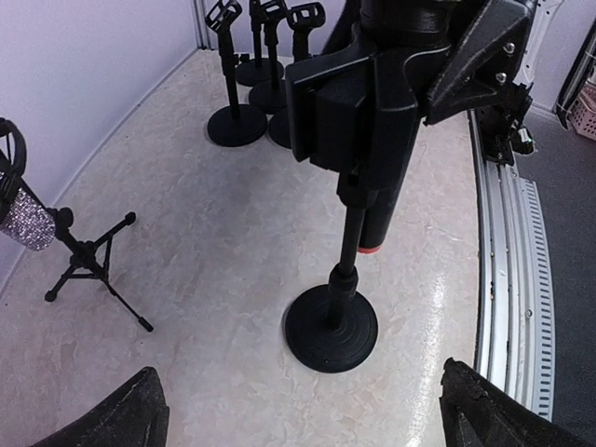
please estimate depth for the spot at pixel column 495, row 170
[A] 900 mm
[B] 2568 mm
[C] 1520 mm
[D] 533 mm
D
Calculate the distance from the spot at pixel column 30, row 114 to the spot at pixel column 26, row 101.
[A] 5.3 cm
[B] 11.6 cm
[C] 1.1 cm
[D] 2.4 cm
D
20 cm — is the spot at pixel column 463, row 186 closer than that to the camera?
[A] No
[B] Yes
A
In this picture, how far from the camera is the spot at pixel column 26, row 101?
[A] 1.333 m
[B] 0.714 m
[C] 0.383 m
C
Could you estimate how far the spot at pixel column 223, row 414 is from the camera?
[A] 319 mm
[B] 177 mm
A
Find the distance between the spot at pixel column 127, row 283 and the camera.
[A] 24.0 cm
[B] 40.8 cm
B
